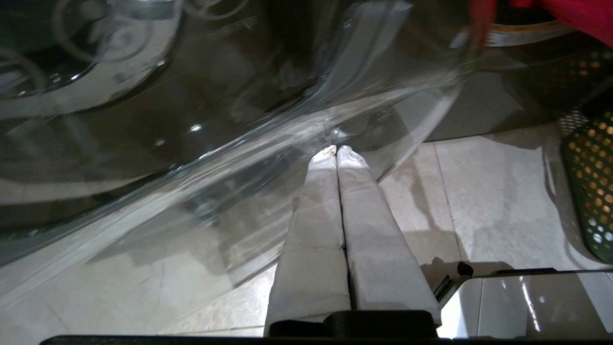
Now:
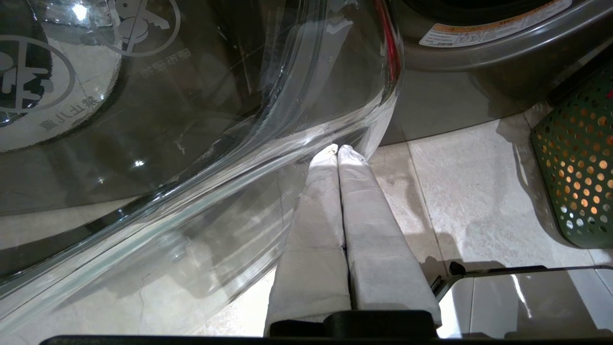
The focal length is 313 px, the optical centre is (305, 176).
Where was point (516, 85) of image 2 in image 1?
[553, 91]
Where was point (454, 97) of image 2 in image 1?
[488, 98]
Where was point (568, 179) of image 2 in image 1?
[599, 191]
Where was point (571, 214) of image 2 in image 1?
[599, 228]
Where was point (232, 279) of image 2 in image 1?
[251, 261]
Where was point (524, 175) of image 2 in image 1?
[552, 184]
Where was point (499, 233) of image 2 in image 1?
[521, 241]
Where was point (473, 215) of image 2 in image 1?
[496, 220]
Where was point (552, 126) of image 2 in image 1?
[587, 137]
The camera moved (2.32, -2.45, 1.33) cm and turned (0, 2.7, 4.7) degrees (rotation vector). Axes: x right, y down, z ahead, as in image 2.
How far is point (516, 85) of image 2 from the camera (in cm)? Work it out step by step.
Match in image 1: (553, 91)
Lens distortion: small
Corrected for the turn = (553, 91) rotated by (0, -2.7, -4.7) degrees = (522, 75)
Shift in y = 75 - 85 = -10 px
Pixels from centre = 75 - 176 = -101 px
Depth = (focal length * move down - pixels from centre * move ahead) / shift = (313 * (-2.45) - (-101) * 1.33) / (-10) = (-766.85 - (-134.33)) / (-10) = -632.52 / (-10) = 63.3 cm
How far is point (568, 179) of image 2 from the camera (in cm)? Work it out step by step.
Match in image 1: (599, 191)
Lens distortion: small
Corrected for the turn = (599, 191) rotated by (0, -2.7, -4.7) degrees = (573, 168)
Shift in y = 168 - 179 = -11 px
Pixels from centre = 168 - 176 = -8 px
Depth = (focal length * move down - pixels from centre * move ahead) / shift = (313 * (-2.45) - (-8) * 1.33) / (-11) = (-766.85 - (-10.64)) / (-11) = -756.21 / (-11) = 68.7 cm
